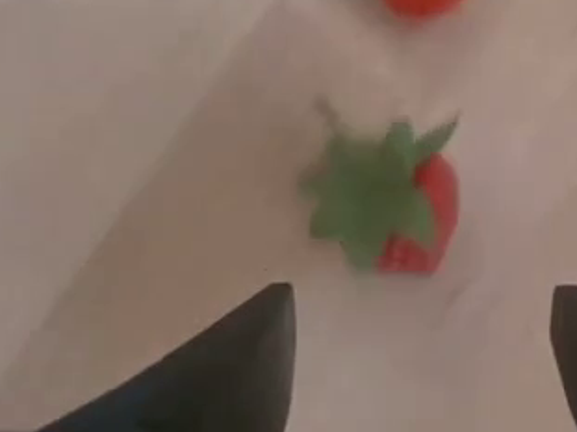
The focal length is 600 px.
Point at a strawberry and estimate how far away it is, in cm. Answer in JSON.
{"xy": [383, 184], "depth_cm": 14.1}
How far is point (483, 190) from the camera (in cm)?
16.8
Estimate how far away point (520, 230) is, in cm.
17.2
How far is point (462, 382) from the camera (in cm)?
17.5
